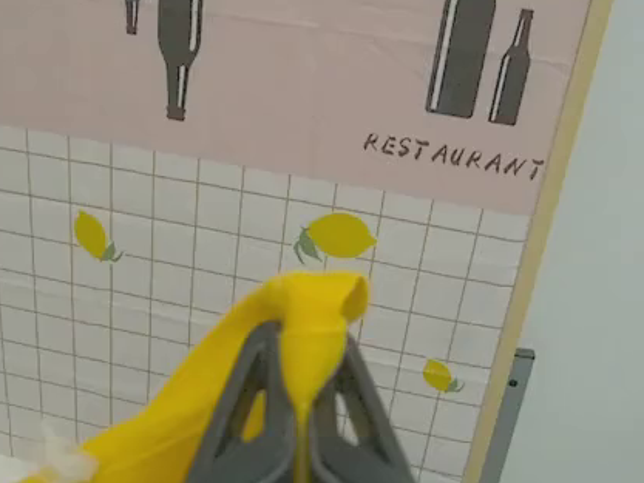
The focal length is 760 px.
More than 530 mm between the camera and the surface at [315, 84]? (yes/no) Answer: Yes
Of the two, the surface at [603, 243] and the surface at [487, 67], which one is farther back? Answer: In terms of distance to the camera, between the surface at [603, 243] and the surface at [487, 67] the larger belongs to the surface at [603, 243].
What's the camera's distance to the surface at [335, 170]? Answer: The camera sees the surface at [335, 170] at a depth of 786 mm.
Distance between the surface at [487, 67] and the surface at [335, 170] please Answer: A string stretched from the surface at [487, 67] to the surface at [335, 170] would measure 175 mm.
